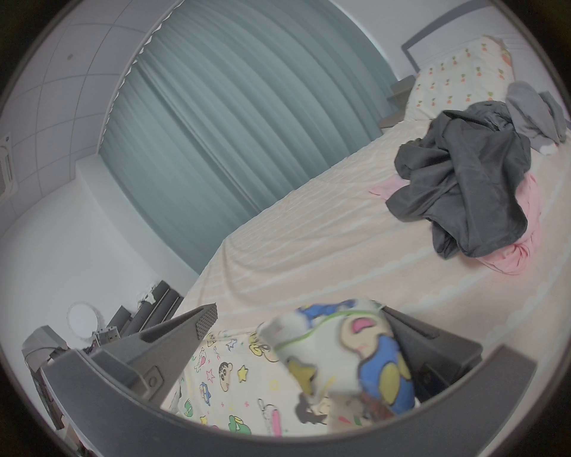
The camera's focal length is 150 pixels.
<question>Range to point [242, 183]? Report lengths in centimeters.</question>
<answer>~138.2 centimeters</answer>
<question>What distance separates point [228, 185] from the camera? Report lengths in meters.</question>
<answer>~1.399 meters</answer>
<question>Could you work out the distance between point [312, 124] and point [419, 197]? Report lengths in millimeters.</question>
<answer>~1139 millimeters</answer>
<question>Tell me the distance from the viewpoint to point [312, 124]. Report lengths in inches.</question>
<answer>~41.3 inches</answer>
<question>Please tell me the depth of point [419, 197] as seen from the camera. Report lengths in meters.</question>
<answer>~0.201 meters</answer>
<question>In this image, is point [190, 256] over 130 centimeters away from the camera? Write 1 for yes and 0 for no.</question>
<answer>1</answer>
